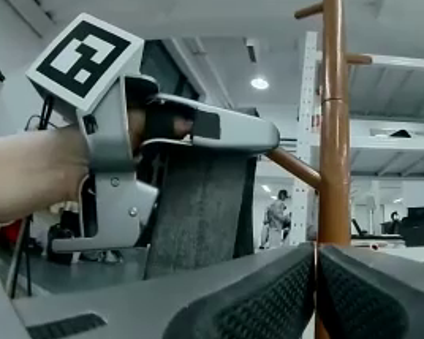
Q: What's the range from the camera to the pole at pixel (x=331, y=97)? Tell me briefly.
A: In camera coordinates, the pole at pixel (x=331, y=97) has a depth of 22cm.
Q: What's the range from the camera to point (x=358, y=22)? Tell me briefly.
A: In camera coordinates, point (x=358, y=22) has a depth of 151cm.
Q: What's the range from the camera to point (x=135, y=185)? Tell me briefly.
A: In camera coordinates, point (x=135, y=185) has a depth of 17cm.
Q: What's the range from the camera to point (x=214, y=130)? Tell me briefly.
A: In camera coordinates, point (x=214, y=130) has a depth of 17cm.
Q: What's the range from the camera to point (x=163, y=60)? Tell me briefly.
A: In camera coordinates, point (x=163, y=60) has a depth of 525cm.
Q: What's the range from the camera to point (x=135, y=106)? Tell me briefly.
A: In camera coordinates, point (x=135, y=106) has a depth of 18cm.
